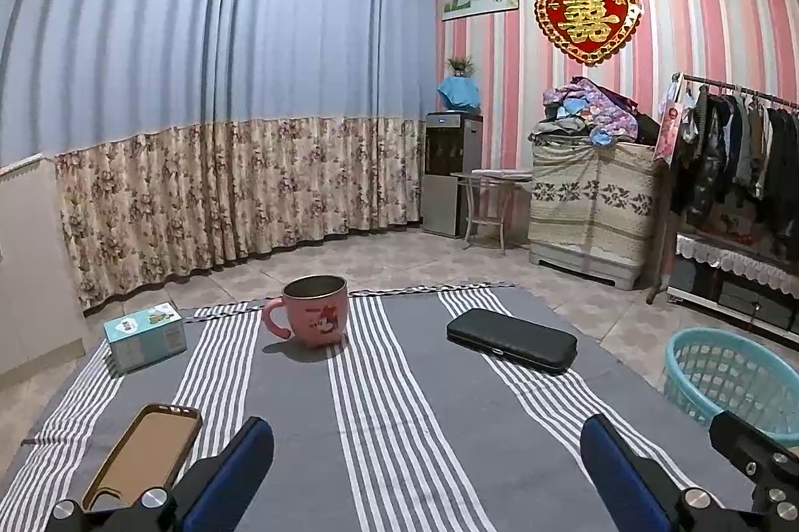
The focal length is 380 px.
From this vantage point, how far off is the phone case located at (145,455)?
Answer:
Somewhere near 24.5 centimetres.
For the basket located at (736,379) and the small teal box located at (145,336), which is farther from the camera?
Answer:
That would be the basket.
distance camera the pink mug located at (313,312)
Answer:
Close to 40.8 centimetres.
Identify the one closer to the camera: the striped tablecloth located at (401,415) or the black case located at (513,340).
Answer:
It looks like the striped tablecloth is nearer.
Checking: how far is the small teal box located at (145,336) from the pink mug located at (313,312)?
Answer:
Roughly 22.3 centimetres.
